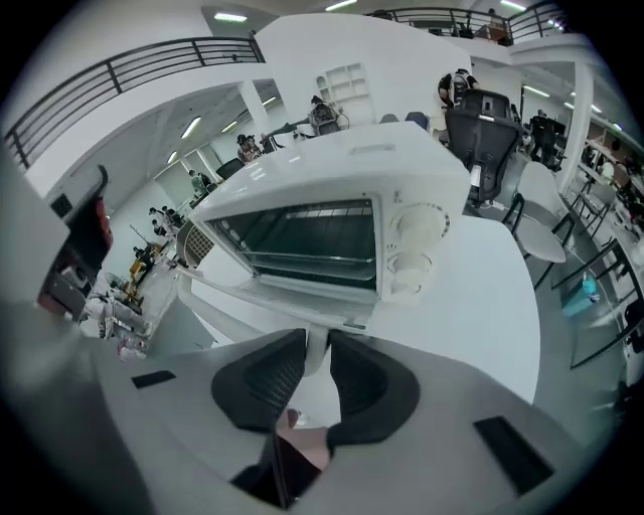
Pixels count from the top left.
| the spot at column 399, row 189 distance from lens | 10 centimeters |
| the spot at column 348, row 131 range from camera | 23 centimeters |
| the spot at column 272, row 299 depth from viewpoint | 36 centimeters |
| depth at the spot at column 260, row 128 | 226 centimeters |
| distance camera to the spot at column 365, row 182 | 11 centimeters |
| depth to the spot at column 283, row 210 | 47 centimeters |
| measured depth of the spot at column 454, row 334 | 20 centimeters |
